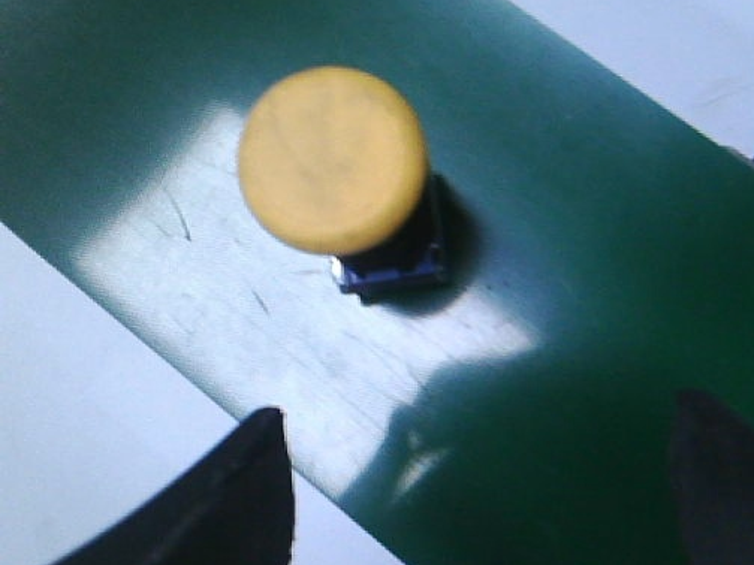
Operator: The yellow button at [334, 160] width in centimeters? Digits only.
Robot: 3.4
